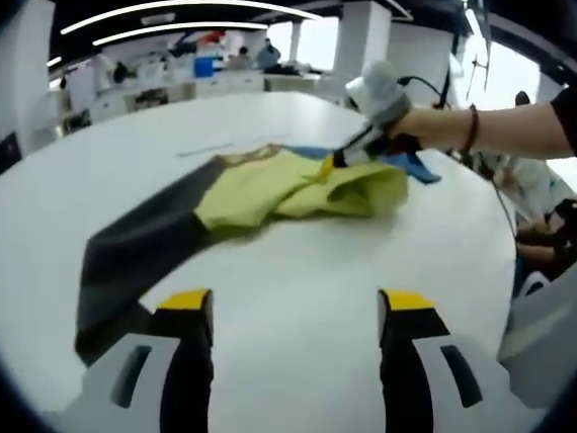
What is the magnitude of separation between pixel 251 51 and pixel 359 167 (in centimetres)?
656.6

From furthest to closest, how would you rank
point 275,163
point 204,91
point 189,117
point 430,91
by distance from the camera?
point 430,91, point 204,91, point 189,117, point 275,163

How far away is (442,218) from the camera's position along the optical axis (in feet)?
0.95

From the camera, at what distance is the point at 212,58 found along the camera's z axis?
1759mm

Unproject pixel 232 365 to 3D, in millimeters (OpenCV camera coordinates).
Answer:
(-42, 113, 130)

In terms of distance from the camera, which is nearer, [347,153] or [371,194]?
[371,194]

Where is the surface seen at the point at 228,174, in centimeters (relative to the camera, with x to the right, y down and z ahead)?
(-9.2, -6.3, 31.5)

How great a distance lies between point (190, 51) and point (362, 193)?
253.76 inches

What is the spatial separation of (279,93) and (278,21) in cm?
611.4

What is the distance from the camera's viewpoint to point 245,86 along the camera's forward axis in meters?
2.04

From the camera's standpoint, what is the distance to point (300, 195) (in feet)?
0.90

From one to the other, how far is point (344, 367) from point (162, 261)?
0.625 ft

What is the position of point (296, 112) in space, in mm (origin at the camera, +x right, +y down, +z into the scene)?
(25, -352, 675)

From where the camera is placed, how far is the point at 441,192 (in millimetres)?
356

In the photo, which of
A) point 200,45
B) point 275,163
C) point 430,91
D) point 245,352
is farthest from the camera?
point 200,45

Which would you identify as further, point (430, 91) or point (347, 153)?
point (430, 91)

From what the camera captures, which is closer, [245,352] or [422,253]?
[245,352]

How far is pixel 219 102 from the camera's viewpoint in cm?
74.7

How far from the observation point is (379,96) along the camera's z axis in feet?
0.70

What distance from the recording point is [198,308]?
0.09m

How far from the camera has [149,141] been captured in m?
0.42

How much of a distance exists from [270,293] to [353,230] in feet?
0.42

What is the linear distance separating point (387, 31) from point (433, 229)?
4972 mm
